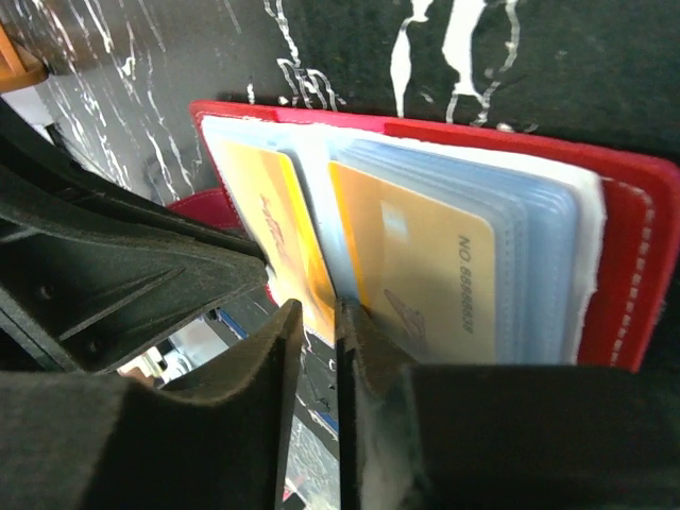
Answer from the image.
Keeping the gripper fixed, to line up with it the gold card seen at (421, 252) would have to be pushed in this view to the left.
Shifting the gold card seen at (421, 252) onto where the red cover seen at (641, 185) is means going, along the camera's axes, 2.4 cm right, 0.9 cm up and 3.5 cm back.
